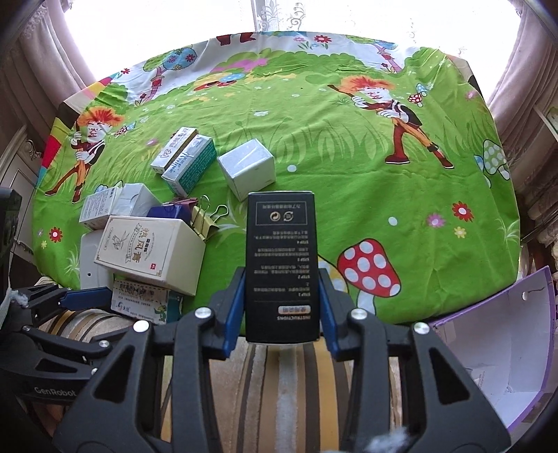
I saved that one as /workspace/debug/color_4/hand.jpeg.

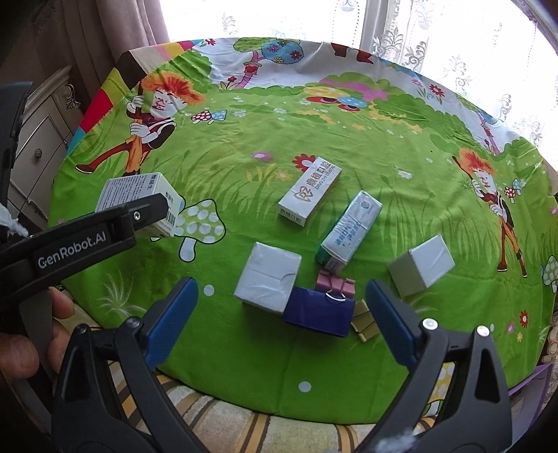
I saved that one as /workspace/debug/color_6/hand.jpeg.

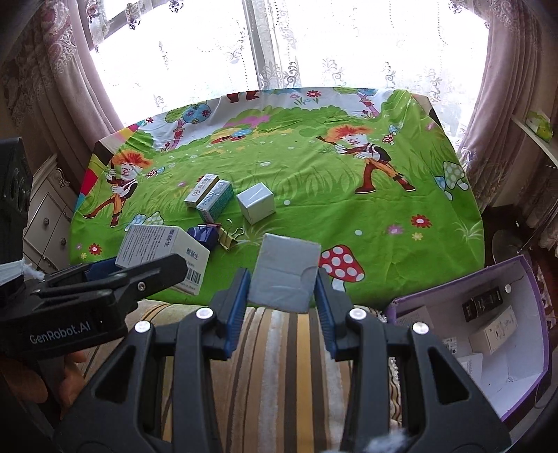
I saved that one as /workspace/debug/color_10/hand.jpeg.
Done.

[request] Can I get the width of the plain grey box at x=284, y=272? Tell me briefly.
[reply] The span of the plain grey box at x=284, y=272 from edge to edge is 3.3cm.
